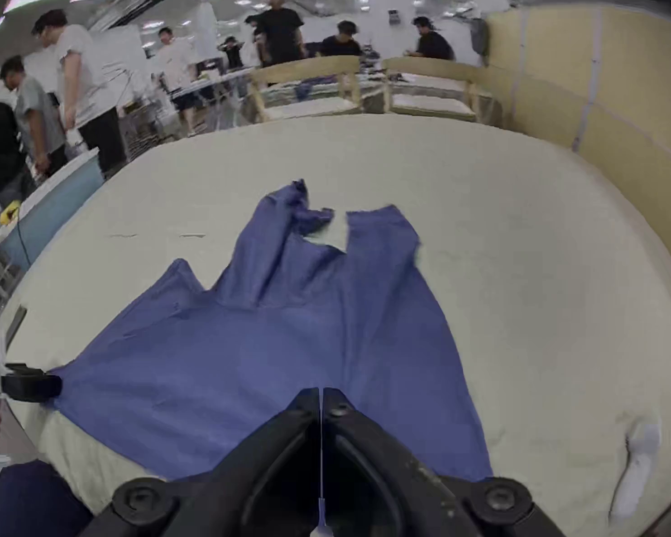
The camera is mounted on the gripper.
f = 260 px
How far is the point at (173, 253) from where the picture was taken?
approximately 37.8 cm
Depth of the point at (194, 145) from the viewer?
approximately 83.9 cm
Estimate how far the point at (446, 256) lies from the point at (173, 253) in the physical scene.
approximately 42.6 cm
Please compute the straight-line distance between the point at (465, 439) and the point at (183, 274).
approximately 40.5 cm
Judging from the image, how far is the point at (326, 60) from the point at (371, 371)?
approximately 118.3 cm
